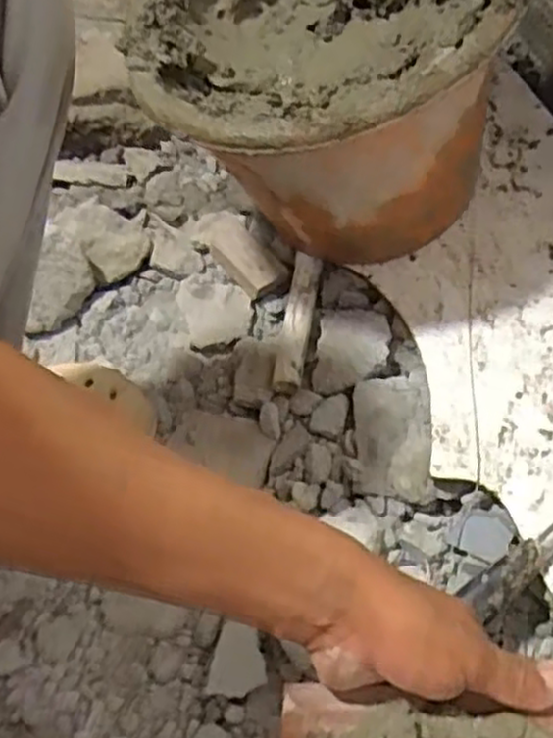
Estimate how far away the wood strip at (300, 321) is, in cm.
61.3
